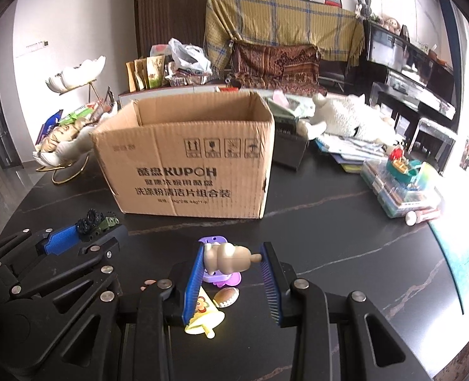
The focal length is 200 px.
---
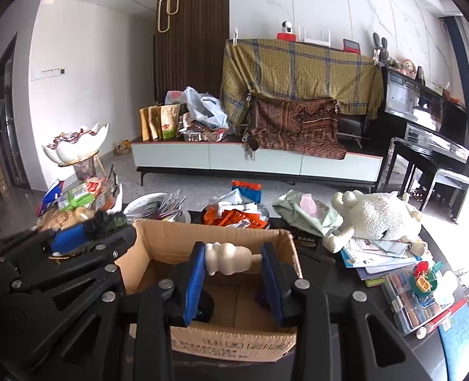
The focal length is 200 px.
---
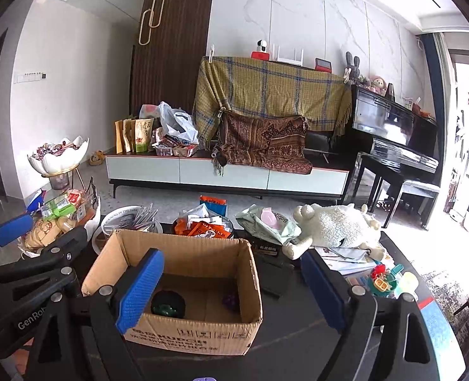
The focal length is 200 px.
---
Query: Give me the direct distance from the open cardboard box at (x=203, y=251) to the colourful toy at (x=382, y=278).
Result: 396 mm
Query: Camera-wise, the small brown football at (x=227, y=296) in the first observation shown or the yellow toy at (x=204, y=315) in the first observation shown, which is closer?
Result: The yellow toy
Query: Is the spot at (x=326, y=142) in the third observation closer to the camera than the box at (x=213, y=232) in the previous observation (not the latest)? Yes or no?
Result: No
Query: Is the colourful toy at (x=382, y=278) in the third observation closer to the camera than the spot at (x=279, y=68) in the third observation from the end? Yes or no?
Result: Yes
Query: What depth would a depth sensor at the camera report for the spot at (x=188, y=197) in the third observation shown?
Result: 1523 mm
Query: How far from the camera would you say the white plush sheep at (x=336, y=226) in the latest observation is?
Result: 442 mm
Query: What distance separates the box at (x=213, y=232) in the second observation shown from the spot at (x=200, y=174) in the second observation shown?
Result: 1221 mm
